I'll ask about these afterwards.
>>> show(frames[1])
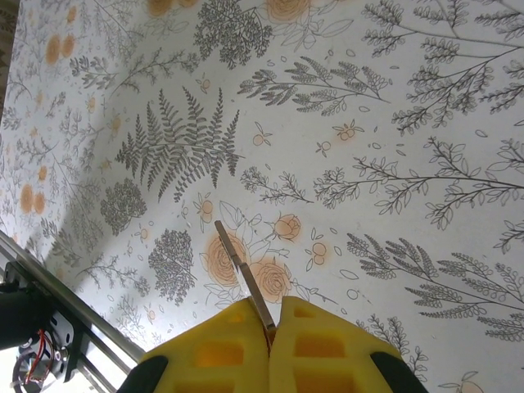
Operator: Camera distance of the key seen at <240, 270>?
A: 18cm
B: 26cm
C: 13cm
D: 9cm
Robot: D
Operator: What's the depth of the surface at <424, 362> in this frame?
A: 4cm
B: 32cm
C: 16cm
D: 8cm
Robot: C
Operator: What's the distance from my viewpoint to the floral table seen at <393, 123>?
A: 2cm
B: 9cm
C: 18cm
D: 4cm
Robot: C
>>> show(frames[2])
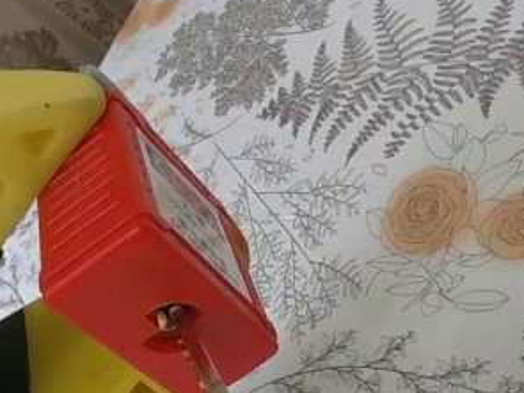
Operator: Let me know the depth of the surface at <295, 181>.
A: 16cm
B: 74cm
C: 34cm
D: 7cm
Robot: C
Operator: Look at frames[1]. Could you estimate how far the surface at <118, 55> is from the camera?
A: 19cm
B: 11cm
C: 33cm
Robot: C
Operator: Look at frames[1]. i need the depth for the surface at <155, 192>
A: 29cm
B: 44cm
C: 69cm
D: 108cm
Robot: A
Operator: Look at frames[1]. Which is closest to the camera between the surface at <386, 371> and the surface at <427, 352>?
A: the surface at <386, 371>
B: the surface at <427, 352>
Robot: A
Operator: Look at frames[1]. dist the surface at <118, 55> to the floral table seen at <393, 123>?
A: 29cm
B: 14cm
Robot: A
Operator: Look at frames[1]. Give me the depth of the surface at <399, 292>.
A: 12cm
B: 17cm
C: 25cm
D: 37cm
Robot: B
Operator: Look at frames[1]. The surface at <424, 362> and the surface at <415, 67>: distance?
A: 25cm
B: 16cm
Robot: B
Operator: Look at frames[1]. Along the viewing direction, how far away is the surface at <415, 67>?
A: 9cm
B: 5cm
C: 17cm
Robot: C
